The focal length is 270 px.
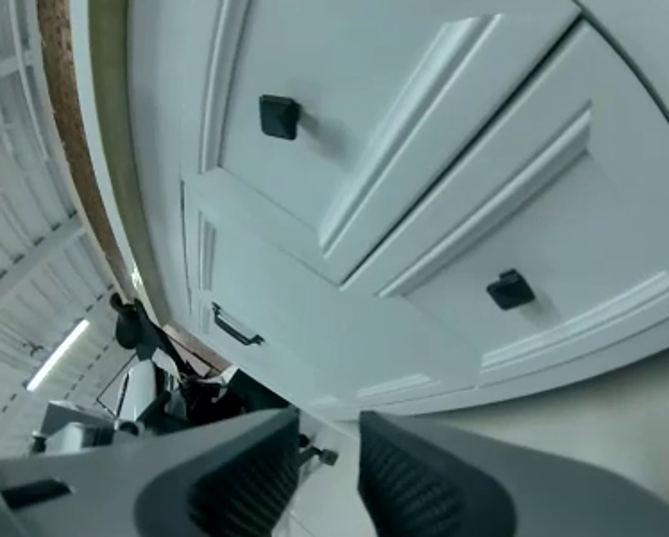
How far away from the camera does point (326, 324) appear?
362 mm

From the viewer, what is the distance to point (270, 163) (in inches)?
8.62

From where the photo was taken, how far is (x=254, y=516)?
0.230 feet

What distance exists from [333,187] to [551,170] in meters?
0.15

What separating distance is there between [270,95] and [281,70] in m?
0.02

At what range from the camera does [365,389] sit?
1.532 feet

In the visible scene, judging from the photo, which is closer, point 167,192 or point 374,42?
point 374,42

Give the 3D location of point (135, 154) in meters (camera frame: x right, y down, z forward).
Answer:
(-0.255, -0.147, 0.287)

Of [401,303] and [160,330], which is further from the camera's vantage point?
[160,330]

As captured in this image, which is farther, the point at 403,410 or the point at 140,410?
the point at 140,410

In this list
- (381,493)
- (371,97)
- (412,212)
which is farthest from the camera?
(412,212)

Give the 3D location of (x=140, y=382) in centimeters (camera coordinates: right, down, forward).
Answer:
(-69.6, 40.6, 80.4)

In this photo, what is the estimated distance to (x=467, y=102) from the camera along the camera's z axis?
126 mm

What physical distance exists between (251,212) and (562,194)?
10.37 inches

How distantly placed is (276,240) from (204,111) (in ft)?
0.46

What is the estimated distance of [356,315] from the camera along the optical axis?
31.6 centimetres

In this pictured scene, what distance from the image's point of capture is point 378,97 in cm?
15.0

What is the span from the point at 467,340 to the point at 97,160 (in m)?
0.49

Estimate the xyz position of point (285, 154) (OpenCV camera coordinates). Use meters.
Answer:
(-0.040, -0.092, 0.208)

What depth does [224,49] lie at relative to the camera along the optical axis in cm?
15.6

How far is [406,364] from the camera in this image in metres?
0.34

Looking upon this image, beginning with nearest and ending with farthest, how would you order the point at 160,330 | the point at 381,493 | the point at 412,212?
the point at 381,493, the point at 412,212, the point at 160,330

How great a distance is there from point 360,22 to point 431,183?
0.356 feet
